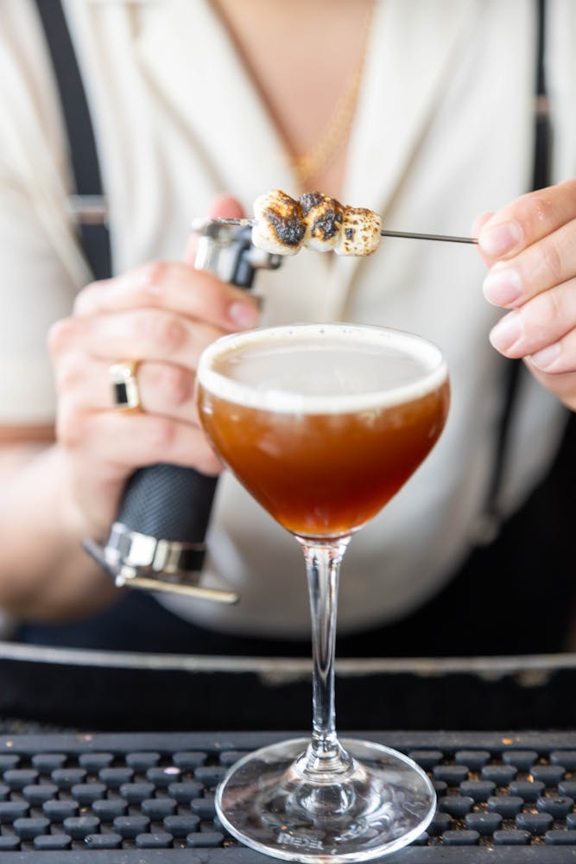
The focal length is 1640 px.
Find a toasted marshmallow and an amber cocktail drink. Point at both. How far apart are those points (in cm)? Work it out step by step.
Toasted marshmallow: pixel (278, 224), depth ~ 54.4 cm
Amber cocktail drink: pixel (323, 492), depth ~ 52.1 cm
Offset in the image plane ~ 9.0 cm
Depth offset = 54.4 - 52.1 = 2.3 cm
Total distance = sqrt(offset in the image plane**2 + depth offset**2) = sqrt(9.0**2 + 2.3**2) = 9.3 cm
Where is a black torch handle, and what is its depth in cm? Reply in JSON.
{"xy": [179, 485], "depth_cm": 64.5}
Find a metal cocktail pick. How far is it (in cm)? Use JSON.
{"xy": [384, 231], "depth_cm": 54.0}
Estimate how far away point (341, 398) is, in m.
0.501
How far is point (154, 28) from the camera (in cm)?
74.9
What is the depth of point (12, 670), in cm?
63.6
